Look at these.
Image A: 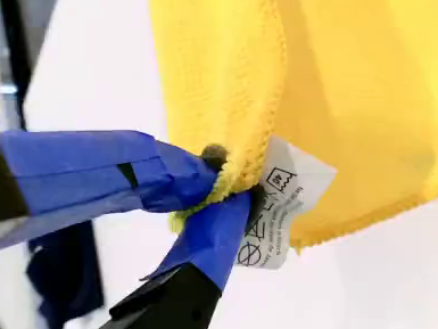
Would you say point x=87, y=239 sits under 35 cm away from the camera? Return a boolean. False
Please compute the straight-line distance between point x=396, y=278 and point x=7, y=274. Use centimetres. About 65.6 cm
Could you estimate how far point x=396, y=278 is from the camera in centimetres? About 27.2 cm
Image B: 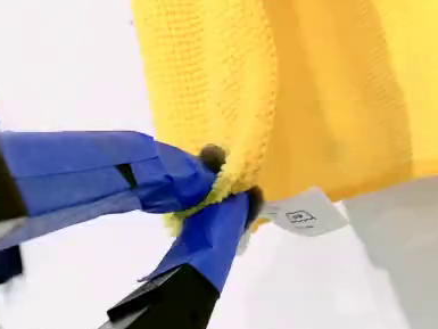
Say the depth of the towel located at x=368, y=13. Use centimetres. About 17.6 cm
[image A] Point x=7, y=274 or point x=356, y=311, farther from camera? Point x=7, y=274
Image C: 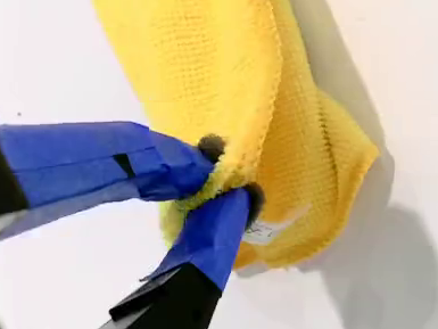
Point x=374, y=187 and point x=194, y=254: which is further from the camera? Point x=374, y=187
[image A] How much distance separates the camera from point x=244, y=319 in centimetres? About 37.4 cm
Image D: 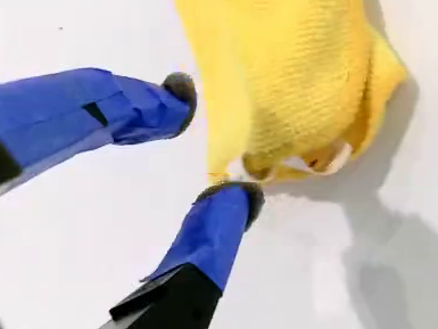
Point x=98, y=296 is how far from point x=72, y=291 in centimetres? About 2.4 cm
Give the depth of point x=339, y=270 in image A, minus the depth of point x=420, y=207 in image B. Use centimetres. 11.3 cm
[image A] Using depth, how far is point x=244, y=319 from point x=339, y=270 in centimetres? About 10.1 cm
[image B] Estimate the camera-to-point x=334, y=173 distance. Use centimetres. About 18.0 cm
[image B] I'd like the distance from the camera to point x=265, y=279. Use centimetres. About 26.0 cm
